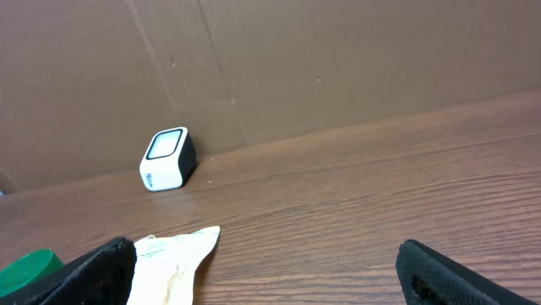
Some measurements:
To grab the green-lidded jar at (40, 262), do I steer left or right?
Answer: Left
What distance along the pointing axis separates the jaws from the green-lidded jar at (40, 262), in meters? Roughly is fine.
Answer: Roughly 0.15 meters
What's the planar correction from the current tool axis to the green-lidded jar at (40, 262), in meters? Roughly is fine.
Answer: Left: 0.25 meters, then down: 0.17 meters
